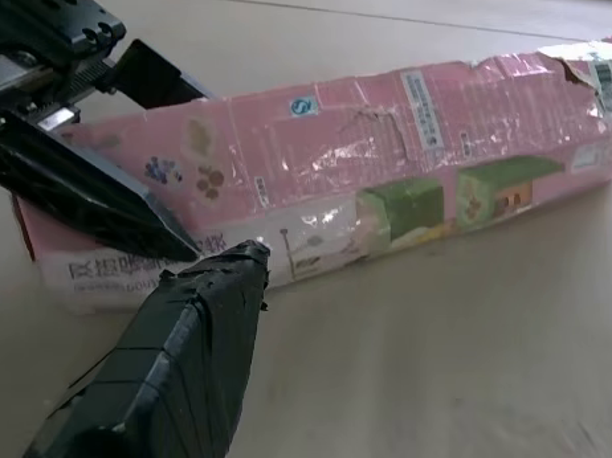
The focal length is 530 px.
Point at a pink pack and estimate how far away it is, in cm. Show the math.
Pixel: (341, 172)
Endpoints: (362, 77), (390, 250)
Size in pixels = sqrt((390 - 362)**2 + (250 - 77)**2) = 175 px
Physical size ~ 7.1 cm
Distance = focal length * physical size / size in pixels = 530 * 7.1 / 175 = 21.5 cm
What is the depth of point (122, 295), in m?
0.20
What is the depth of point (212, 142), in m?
0.19
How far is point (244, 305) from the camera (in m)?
0.09
